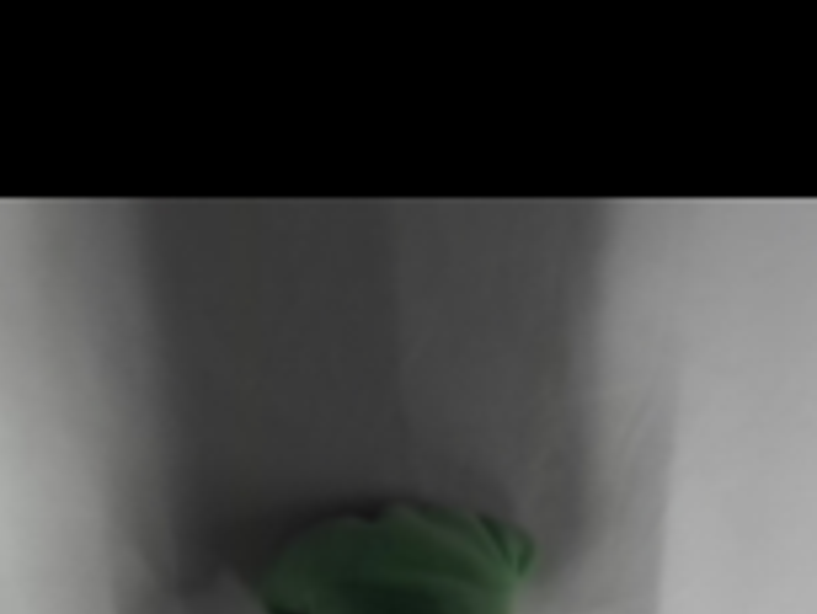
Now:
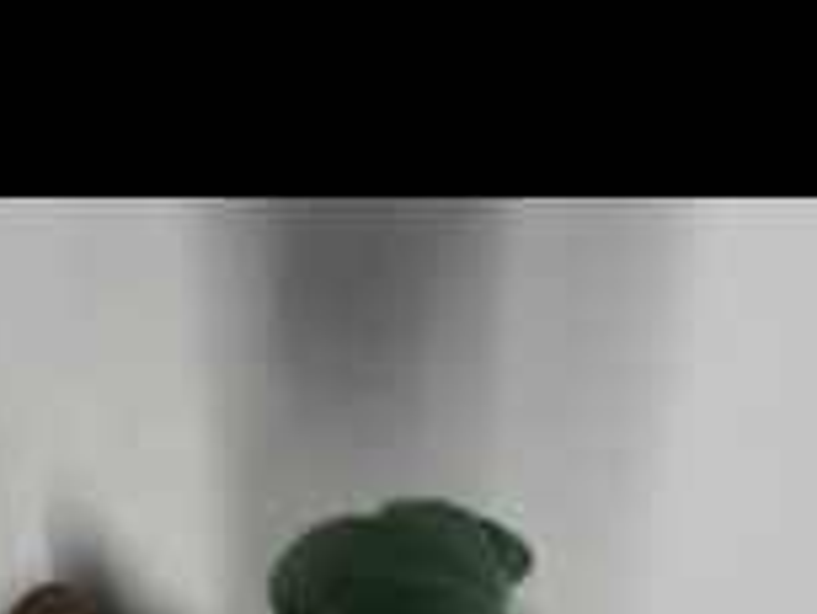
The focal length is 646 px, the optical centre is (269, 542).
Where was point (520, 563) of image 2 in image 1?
on the gripper
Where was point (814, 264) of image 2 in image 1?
out of view
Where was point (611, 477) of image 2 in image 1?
out of view
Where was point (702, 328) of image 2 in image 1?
out of view
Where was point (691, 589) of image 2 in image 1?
out of view
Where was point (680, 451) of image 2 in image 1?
out of view
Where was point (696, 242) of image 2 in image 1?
out of view
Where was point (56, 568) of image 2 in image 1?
out of view
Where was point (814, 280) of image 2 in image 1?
out of view
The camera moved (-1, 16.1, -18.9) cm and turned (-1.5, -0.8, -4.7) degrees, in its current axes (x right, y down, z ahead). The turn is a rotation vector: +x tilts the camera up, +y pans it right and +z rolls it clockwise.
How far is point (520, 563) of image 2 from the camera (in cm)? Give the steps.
Match in image 1: it moves with the camera, so can't triangulate
Estimated depth ≈ 14.9 cm
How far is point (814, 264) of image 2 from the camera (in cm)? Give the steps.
Match in image 1: out of view, so can't triangulate
Estimated depth ≈ 34.6 cm
